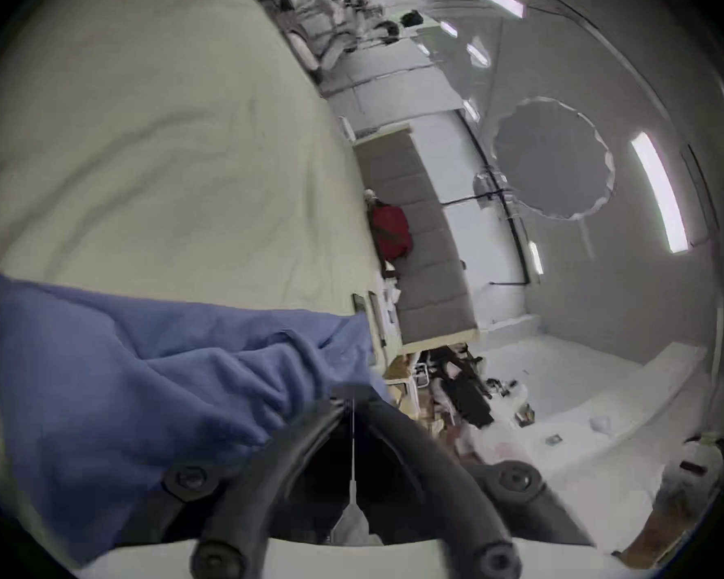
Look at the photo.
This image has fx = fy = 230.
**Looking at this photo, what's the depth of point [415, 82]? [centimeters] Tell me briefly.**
That's 215.5 cm.

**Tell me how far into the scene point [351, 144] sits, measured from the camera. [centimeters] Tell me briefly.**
Its depth is about 116.3 cm.

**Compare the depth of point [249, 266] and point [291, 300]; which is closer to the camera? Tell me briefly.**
Point [249, 266], I think.

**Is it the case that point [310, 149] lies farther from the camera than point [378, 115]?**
no

